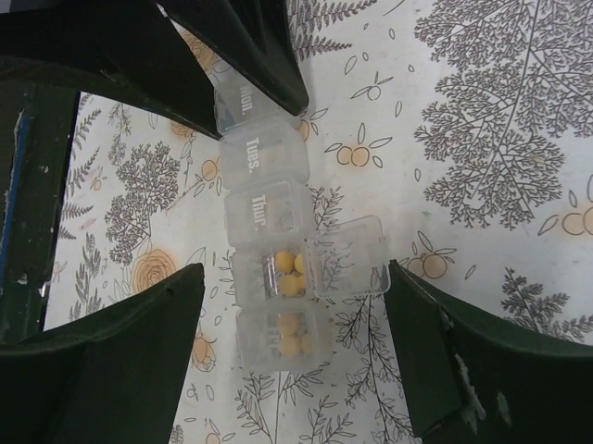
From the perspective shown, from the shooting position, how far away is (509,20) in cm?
15.0

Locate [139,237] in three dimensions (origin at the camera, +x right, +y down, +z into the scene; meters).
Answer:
(-0.102, 0.007, 0.235)

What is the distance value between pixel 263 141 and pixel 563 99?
0.126 meters

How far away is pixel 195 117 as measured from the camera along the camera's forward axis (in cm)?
17.5

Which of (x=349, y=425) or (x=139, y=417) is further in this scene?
(x=349, y=425)

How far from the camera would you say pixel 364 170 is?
6.77 inches

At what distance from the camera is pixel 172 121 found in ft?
0.760

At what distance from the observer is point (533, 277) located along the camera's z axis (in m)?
0.138

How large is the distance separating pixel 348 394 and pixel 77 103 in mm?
288

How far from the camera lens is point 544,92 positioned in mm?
142

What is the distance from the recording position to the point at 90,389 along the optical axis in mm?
69

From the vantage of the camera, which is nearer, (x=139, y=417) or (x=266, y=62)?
(x=139, y=417)

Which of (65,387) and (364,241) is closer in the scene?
(65,387)

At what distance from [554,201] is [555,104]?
0.126 feet

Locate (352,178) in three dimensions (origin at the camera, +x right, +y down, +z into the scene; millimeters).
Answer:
(27, -23, 174)

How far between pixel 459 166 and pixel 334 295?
0.078 m

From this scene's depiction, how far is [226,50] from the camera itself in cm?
13.1
